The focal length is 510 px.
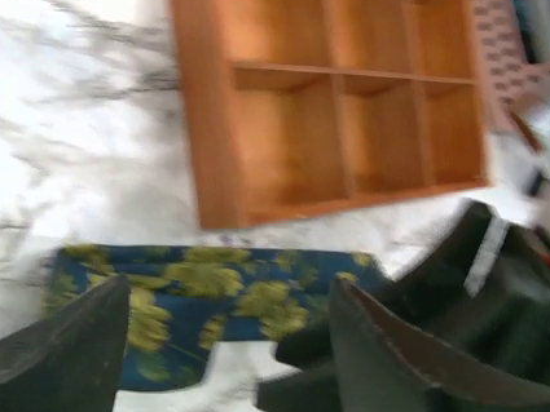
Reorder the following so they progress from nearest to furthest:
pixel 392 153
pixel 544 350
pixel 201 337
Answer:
pixel 544 350, pixel 201 337, pixel 392 153

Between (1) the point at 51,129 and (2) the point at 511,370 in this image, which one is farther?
(1) the point at 51,129

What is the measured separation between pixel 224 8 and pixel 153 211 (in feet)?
0.47

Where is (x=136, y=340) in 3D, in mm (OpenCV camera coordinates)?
(-62, 60, 223)

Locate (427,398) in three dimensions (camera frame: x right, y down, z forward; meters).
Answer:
(0.021, 0.026, 0.068)

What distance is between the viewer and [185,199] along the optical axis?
311mm

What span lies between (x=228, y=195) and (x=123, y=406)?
0.435ft

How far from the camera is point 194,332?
24.8 cm

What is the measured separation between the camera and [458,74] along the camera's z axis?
1.420ft

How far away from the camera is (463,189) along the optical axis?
413mm

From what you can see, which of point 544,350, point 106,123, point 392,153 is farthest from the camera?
point 392,153

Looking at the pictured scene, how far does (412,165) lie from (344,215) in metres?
0.06

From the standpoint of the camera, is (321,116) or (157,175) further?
(321,116)

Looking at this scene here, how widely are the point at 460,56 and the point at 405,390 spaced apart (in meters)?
0.41

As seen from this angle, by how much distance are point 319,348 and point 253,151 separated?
14.5 centimetres

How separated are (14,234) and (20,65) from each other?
87mm

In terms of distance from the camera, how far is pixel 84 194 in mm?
272

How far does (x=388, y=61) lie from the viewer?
15.23 inches

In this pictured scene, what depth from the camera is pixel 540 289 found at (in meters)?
0.17

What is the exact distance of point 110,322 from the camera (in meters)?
0.13

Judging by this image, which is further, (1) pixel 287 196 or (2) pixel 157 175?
(1) pixel 287 196

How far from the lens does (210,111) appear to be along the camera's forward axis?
0.948 feet

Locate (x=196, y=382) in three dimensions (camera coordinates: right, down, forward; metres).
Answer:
(-0.041, 0.091, 0.255)
